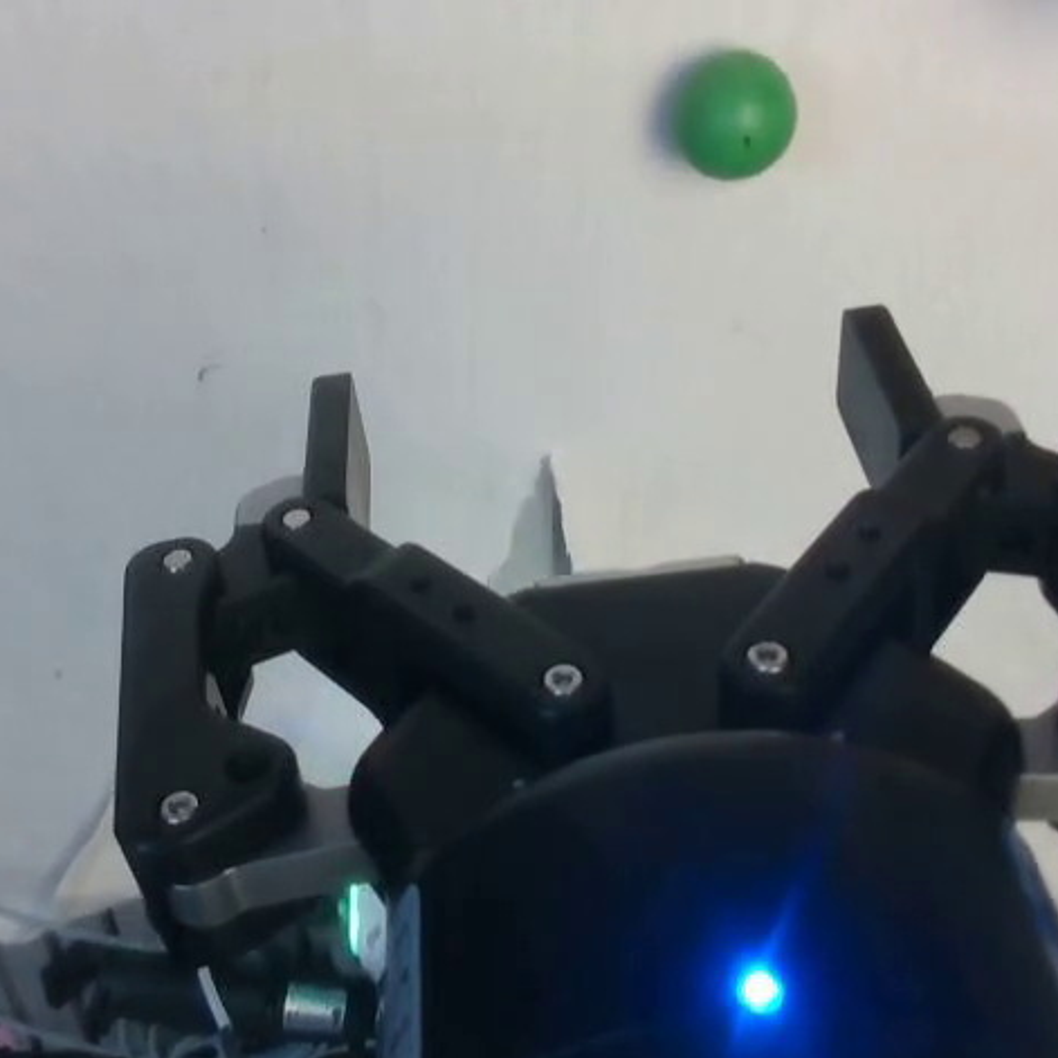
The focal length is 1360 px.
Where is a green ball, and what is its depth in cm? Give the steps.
Position in the image: (733, 111)
Opposite edges: (735, 50), (735, 178)
Apparent span = 178 − 50 = 128 px
True span ≈ 4.3 cm
Distance from the camera = focal length × true span ÷ apparent span = 1360 × 4.3 ÷ 128 = 45.7 cm
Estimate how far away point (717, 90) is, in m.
0.478
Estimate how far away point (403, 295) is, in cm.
56.4
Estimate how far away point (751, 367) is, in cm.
59.0
